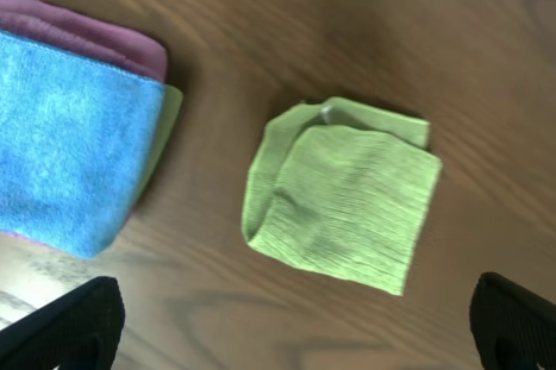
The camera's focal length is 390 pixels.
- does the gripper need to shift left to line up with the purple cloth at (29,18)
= Yep
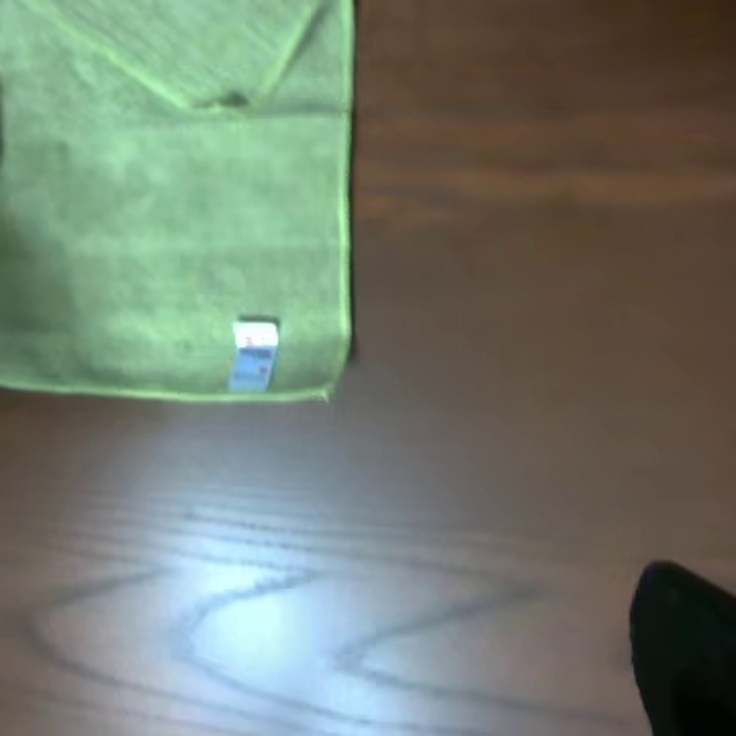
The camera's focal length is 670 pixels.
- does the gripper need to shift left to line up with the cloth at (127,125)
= Yep
